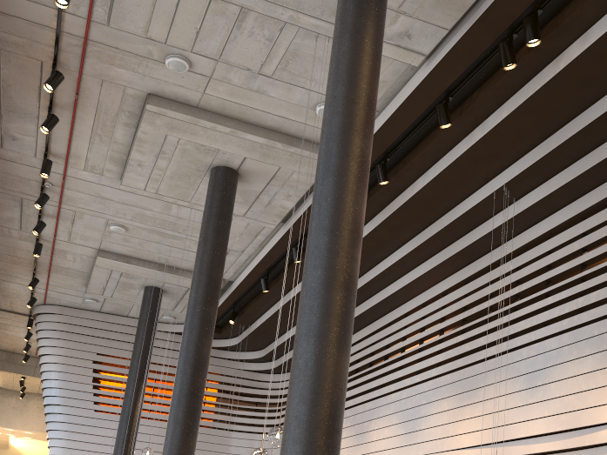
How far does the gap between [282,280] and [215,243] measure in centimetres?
395

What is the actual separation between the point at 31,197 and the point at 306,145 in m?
4.91

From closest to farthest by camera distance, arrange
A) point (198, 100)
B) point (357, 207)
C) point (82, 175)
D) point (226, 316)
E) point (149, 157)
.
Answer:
point (357, 207) → point (198, 100) → point (149, 157) → point (82, 175) → point (226, 316)

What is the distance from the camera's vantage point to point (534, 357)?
8469 millimetres

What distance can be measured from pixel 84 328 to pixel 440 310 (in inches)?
358

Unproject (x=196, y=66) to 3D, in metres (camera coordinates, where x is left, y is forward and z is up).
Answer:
(1.14, 8.44, 1.69)

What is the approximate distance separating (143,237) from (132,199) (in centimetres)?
140

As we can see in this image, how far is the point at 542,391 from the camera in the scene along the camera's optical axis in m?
8.16

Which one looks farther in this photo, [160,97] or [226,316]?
[226,316]

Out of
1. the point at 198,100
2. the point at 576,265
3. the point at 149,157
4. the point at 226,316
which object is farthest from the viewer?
the point at 226,316

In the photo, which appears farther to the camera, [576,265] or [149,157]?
[149,157]

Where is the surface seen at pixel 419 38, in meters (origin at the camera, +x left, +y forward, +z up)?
(-1.06, 7.44, 1.72)

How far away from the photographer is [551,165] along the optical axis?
8.35m

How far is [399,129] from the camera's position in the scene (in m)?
8.72

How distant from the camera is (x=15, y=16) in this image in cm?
803

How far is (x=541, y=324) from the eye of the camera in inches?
340

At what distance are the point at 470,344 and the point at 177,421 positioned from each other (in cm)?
386

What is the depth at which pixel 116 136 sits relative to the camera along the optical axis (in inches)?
392

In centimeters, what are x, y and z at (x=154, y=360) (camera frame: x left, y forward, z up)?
(339, 1714, -301)

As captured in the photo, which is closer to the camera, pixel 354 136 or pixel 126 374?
pixel 354 136

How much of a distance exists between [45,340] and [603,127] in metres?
13.2

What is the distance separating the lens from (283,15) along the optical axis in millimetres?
7354

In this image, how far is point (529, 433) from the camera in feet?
26.7
